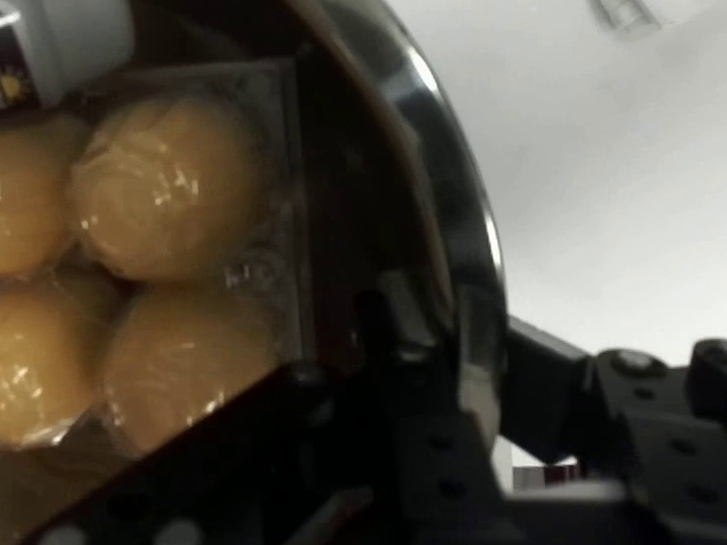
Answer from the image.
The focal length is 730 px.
how far apart pixel 412,490 and pixel 554,432
Answer in cm.
Approximately 2.7 cm
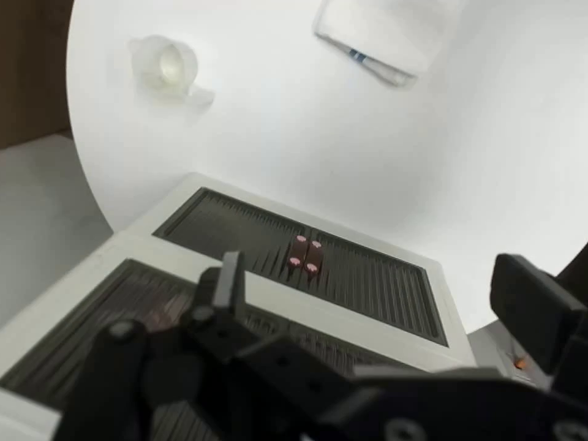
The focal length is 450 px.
how far apart pixel 283,117 and pixel 209,98
Answer in cm.
Approximately 13.0 cm
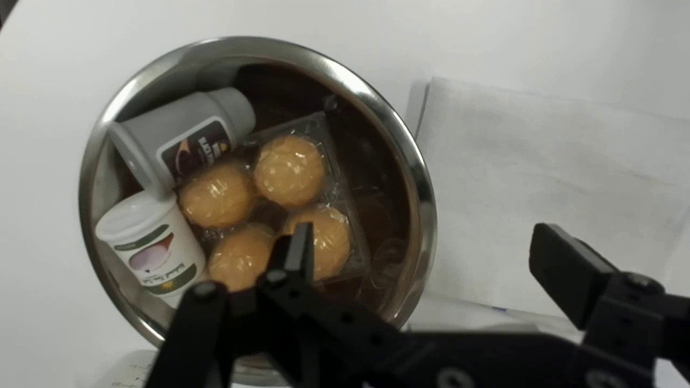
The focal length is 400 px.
how far apart pixel 155,158 and pixel 20,148
Answer in cm.
Approximately 19.6 cm
